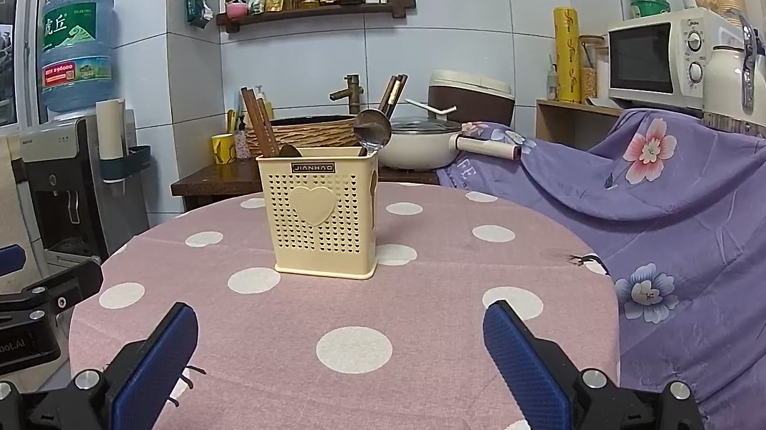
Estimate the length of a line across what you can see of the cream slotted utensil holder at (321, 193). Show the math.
True size ≈ 13.6 cm
Edge pixels: (267, 216), (374, 212)
Size in pixels = sqrt((374 - 267)^2 + (216 - 212)^2) = 107 px
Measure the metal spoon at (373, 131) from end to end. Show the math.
True size ≈ 4.8 cm
Edge pixels: (359, 112), (384, 145)
Size in pixels = sqrt((384 - 359)^2 + (145 - 112)^2) = 41 px
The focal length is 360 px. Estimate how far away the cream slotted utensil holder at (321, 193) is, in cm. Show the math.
Depth = focal length * true size / size in pixels = 360 * 13.6 / 107 = 45.8 cm
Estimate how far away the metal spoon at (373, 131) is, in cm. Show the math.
Depth = focal length * true size / size in pixels = 360 * 4.8 / 41 = 42.1 cm
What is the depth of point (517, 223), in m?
0.57
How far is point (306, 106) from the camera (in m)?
1.38
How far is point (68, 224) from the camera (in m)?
0.90
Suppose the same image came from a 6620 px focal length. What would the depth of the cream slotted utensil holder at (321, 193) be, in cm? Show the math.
Depth = focal length * true size / size in pixels = 6620 * 13.6 / 107 = 841.4 cm
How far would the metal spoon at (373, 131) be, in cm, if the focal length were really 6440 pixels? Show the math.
Depth = focal length * true size / size in pixels = 6440 * 4.8 / 41 = 754.0 cm
